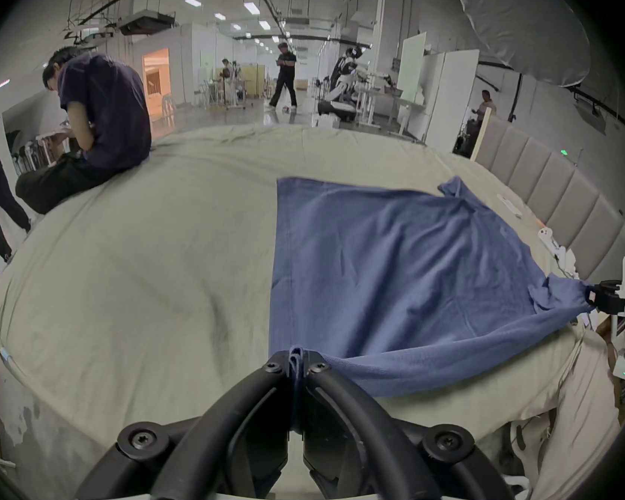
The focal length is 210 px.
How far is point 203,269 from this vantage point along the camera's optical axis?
25.0 centimetres

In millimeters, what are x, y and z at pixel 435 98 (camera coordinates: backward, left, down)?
(-2538, -2038, -2460)

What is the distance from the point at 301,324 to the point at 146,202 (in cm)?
40.8

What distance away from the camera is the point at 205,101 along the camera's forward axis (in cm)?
472.0

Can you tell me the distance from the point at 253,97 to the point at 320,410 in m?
7.25

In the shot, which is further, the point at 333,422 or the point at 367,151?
the point at 367,151

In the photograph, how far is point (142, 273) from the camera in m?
0.23

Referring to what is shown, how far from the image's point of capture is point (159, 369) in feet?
0.50

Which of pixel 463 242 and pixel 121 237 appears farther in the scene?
pixel 463 242

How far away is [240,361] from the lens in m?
0.18

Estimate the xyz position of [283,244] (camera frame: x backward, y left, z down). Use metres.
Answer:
(-0.300, 0.041, -0.008)

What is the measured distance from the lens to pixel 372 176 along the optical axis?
53.3 centimetres

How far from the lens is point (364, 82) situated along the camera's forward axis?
3.36m

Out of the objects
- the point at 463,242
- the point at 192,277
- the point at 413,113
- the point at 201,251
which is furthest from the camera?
the point at 413,113

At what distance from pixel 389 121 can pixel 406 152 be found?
4374 mm

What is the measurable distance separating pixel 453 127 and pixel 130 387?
3499 millimetres

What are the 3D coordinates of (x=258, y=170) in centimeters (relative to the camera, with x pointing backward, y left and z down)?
(-48.3, 12.8, -19.4)

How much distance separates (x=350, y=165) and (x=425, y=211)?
0.817 feet

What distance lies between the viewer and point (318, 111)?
3429mm

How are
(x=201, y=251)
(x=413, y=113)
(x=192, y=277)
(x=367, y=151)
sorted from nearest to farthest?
(x=192, y=277)
(x=201, y=251)
(x=367, y=151)
(x=413, y=113)

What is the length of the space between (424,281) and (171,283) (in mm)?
342

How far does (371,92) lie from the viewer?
3261 mm

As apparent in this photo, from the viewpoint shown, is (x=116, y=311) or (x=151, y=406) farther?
(x=116, y=311)
